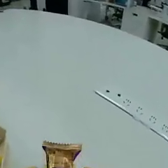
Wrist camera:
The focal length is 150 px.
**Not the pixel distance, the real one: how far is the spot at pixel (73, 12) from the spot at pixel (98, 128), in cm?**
272.6

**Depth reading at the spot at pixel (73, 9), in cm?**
256.3

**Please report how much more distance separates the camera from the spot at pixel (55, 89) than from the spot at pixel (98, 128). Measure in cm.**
8.4

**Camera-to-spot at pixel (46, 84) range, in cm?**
41.3

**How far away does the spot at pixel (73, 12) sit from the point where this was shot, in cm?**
259.6

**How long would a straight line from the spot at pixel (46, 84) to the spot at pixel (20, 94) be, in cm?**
8.1

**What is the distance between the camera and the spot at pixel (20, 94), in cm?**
37.3

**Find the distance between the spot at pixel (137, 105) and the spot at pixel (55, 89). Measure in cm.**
23.0

